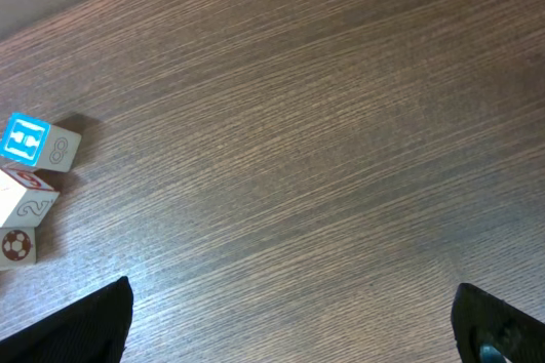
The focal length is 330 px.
### Measuring sideways from the red drawing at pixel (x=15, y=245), which edge of the frame, left or right, could a ruler reach in the shortest distance?
left

### If this photo were flipped top-to-bottom, on which side of centre would the red drawing be: right or left?
left

